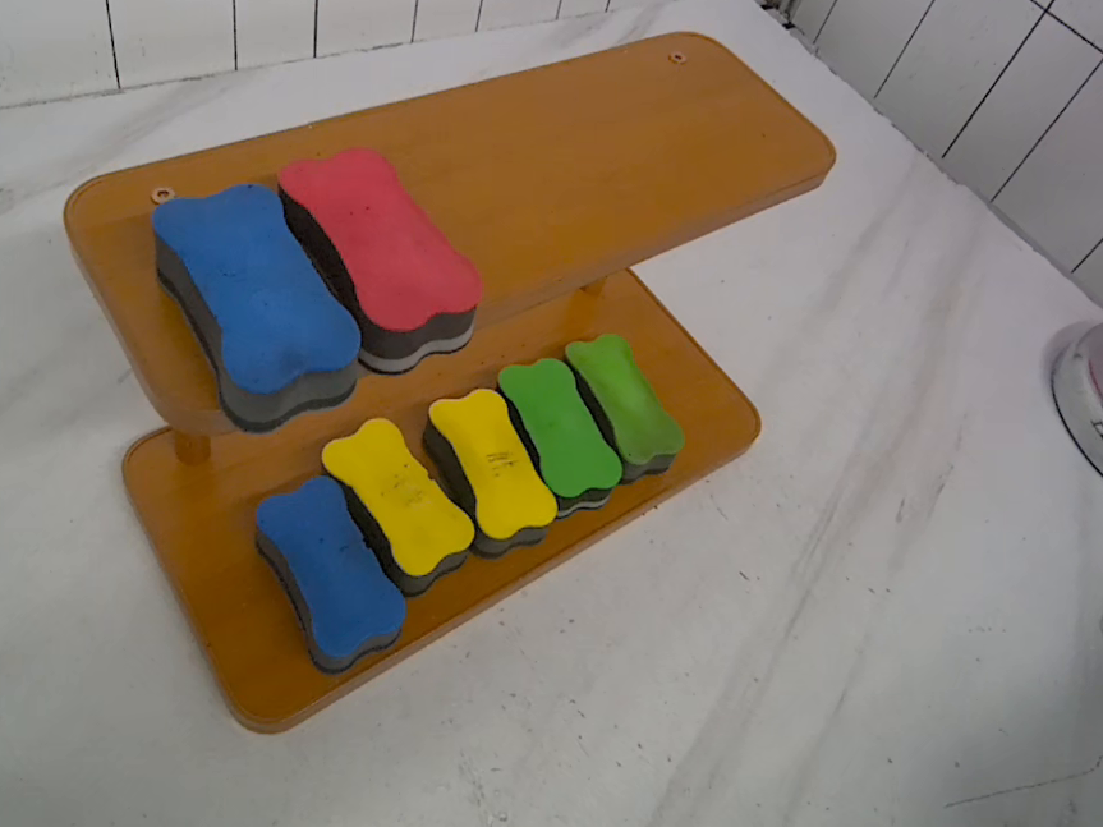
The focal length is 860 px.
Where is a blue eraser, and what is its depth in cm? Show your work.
Pixel: (347, 603)
Edge pixels: (292, 491), (369, 651)
Span in pixels = sqrt((369 - 292)^2 + (651 - 491)^2) = 178 px
Real span ≈ 6.8 cm
Distance from the camera = focal length * real span / span in pixels = 860 * 6.8 / 178 = 32.9 cm
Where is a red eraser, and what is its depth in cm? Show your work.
Pixel: (380, 252)
Edge pixels: (335, 156), (438, 351)
Span in pixels = sqrt((438 - 335)^2 + (351 - 156)^2) = 221 px
Real span ≈ 6.8 cm
Distance from the camera = focal length * real span / span in pixels = 860 * 6.8 / 221 = 26.5 cm
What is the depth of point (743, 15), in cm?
72.5
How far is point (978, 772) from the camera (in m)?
0.371
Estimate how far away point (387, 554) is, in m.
0.344
